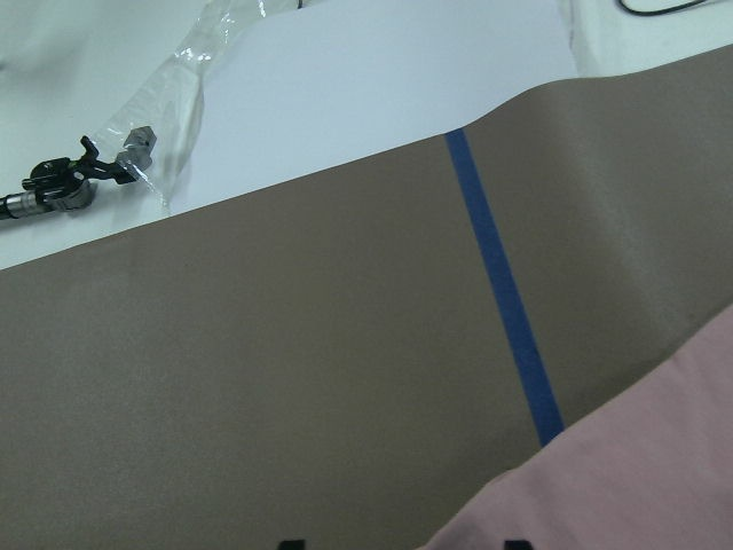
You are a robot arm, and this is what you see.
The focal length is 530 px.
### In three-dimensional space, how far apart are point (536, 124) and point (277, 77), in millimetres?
315 millimeters.

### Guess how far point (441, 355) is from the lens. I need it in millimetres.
227 millimeters.

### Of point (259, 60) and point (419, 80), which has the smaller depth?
Point (419, 80).

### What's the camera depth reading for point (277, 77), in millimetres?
511 millimeters.

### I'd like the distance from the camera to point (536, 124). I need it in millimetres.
273 millimeters.

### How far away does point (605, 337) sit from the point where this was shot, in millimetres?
212 millimeters.

